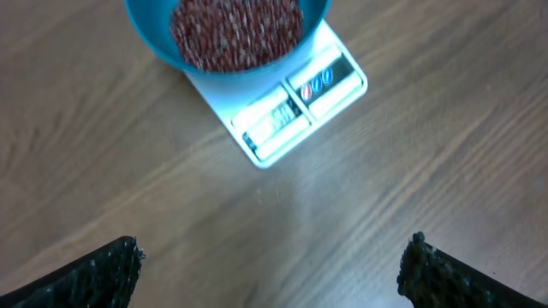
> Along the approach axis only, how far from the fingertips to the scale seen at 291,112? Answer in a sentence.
To be level with the scale seen at 291,112, the gripper must still advance 21.4 cm.
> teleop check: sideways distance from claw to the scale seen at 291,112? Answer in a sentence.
With respect to the gripper tips, the lateral displacement of the scale seen at 291,112 is 1.8 cm right.
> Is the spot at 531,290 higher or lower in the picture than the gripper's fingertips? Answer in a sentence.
The spot at 531,290 is lower in the picture.
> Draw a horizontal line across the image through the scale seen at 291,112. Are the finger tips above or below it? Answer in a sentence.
In the image, the finger tips are below the scale seen at 291,112.
